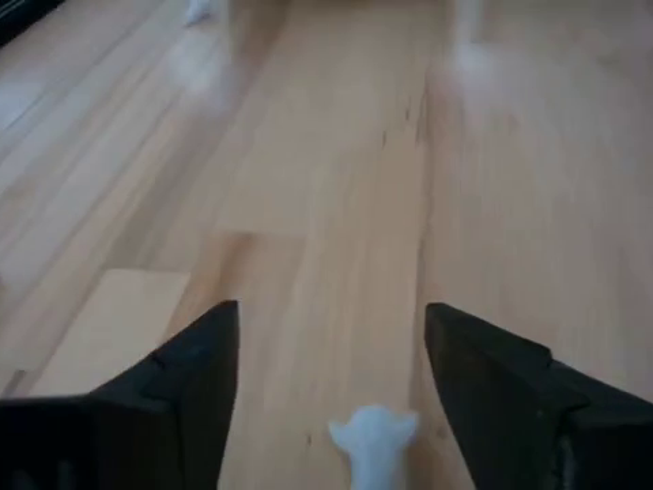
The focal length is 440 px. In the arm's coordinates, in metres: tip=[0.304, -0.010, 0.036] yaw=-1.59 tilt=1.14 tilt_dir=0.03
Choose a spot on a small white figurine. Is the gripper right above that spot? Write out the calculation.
Small white figurine: pixel (376, 443)
Where the gripper would land: (358, 405)
Gap right in the picture ≈ 0.004 m
Gap up in the picture ≈ -0.013 m
Picture right, in the arm's axes = (cos(yaw), sin(yaw)) = (cos(-1.59), sin(-1.59)) = (-0.019, -1.000)
Picture up, in the arm's axes = (-sin(yaw), cos(yaw)) = (1.000, -0.019)
Move = gap right × picture right + gap up × picture up = 0.004 × (-0.019, -1.000) + (-0.013) × (1.000, -0.019) = (-0.013, -0.004) m
Target = tip + move = (0.304, -0.010) + (-0.013, -0.004) = (0.291, -0.014) m
Distance to move = √((-0.013)² + (-0.004)²) = 0.014 m
Lined up (within 0.02 m)? 0.014 < 0.02, so yes
